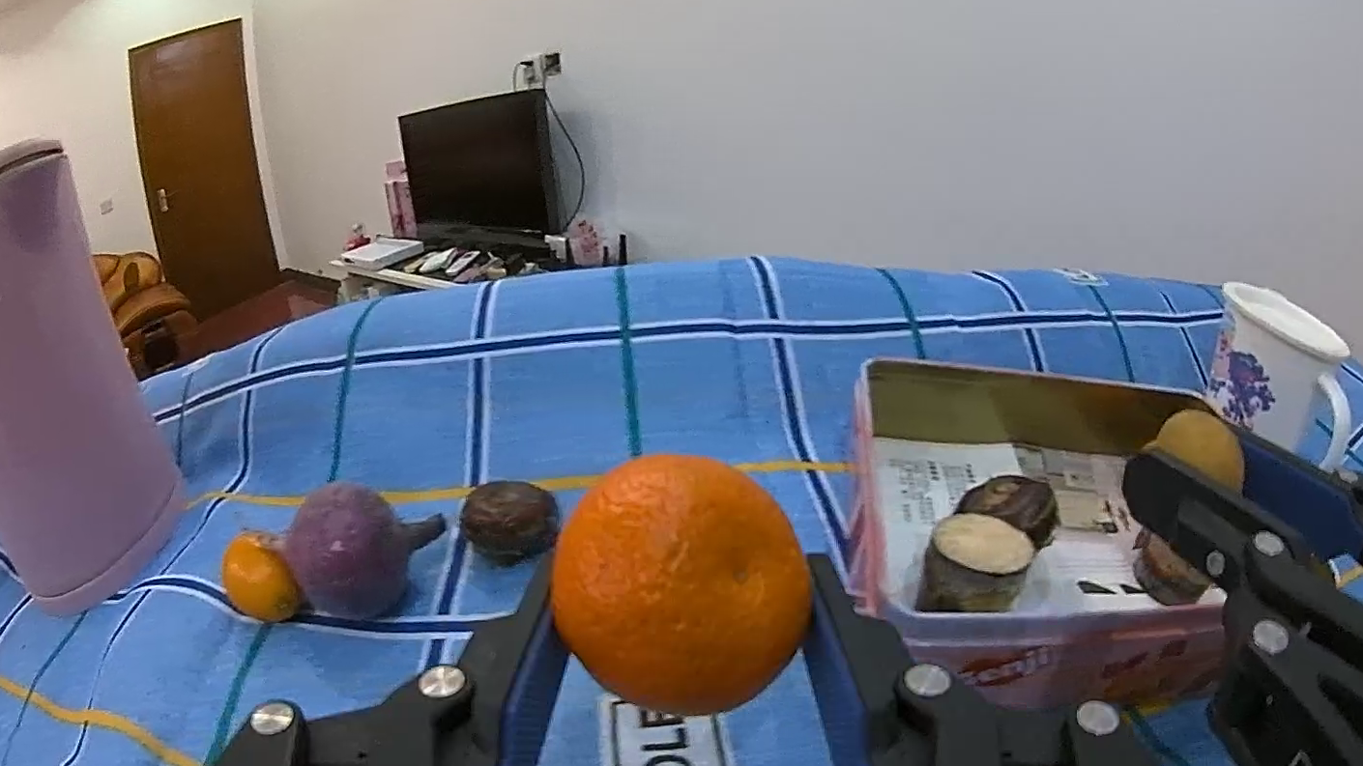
Q: Is the big orange @ 678,568's width bigger than 3in? Answer in JSON.
A: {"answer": false}
Q: So how far away from us is the blue plaid cloth in this picture in inches? Roughly is fine. Answer in JSON.
A: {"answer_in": 12}
Q: What's the camera's distance to the dark wrinkled fruit @ 506,520 in inches? Roughly is fine. Answer in JSON.
A: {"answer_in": 8}
